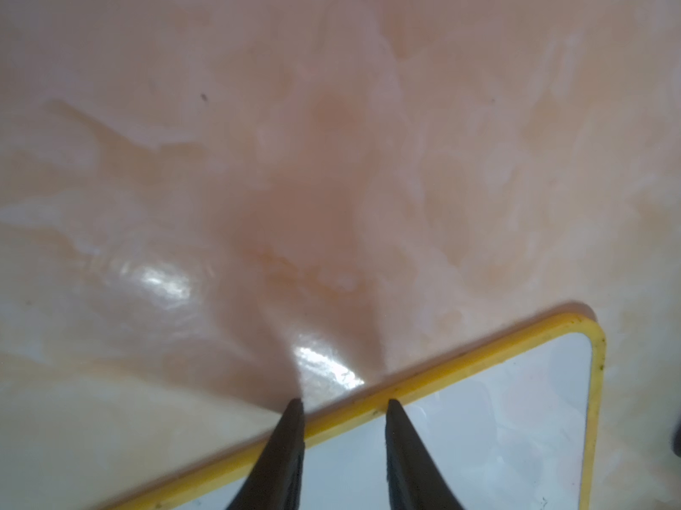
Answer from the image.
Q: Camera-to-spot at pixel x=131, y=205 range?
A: 6.7 centimeters
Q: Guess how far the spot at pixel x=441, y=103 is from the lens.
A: 7.2 centimeters
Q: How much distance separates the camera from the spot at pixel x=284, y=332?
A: 8.7 centimeters
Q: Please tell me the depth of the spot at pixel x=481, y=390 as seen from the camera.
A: 11.2 centimeters
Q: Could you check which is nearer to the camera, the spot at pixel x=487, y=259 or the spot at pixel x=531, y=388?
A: the spot at pixel x=487, y=259
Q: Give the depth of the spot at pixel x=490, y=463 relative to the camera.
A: 13.1 centimeters
